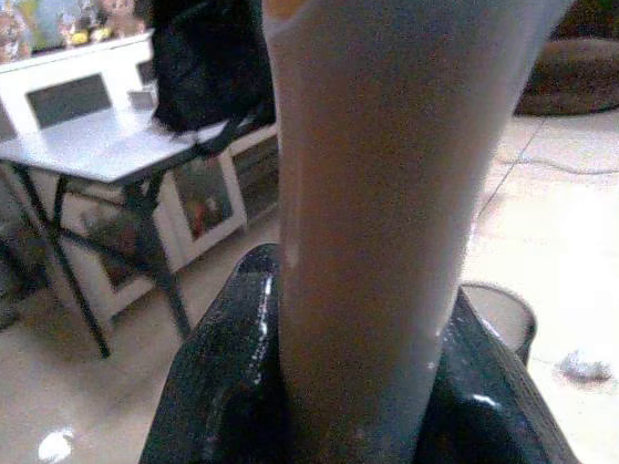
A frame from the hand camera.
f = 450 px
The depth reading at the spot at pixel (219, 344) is 0.06 m.
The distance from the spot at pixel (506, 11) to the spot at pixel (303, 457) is 0.06 m.
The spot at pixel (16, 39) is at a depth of 1.27 m.
